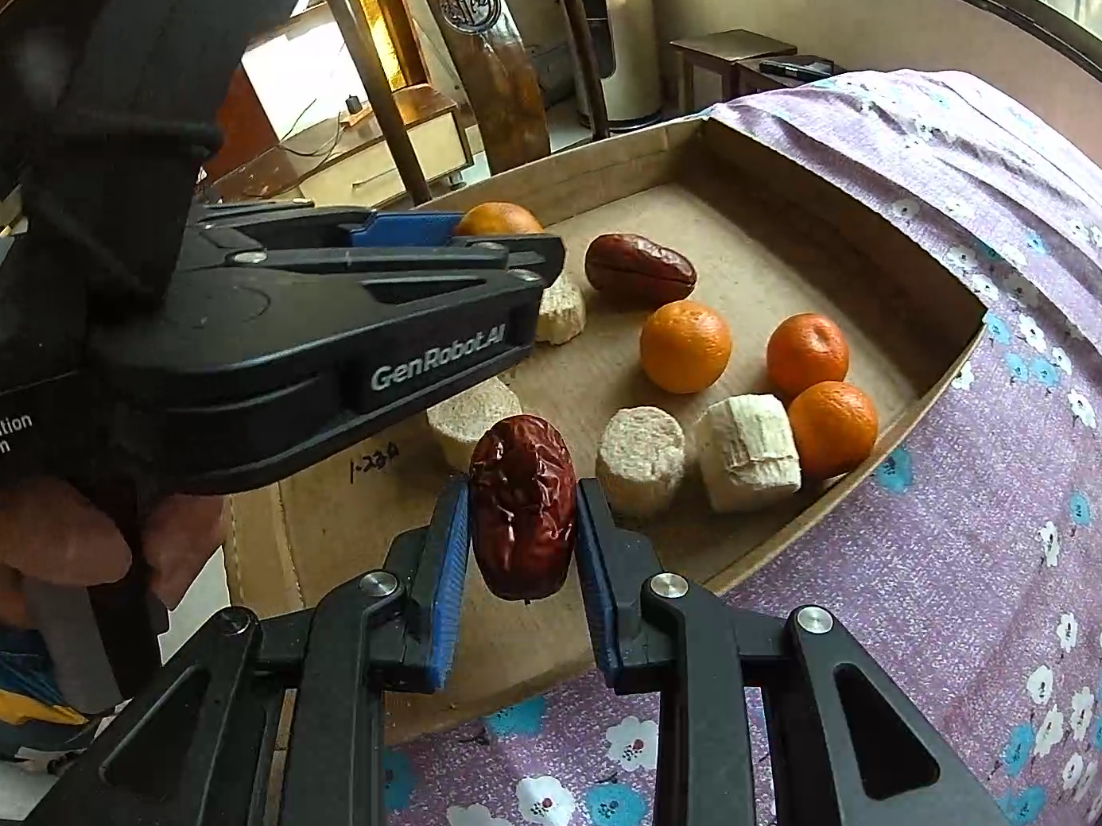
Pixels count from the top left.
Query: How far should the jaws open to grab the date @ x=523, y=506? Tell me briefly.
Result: Looks like 2.4cm.
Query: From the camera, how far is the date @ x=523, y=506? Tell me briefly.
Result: Estimated at 10.4cm.
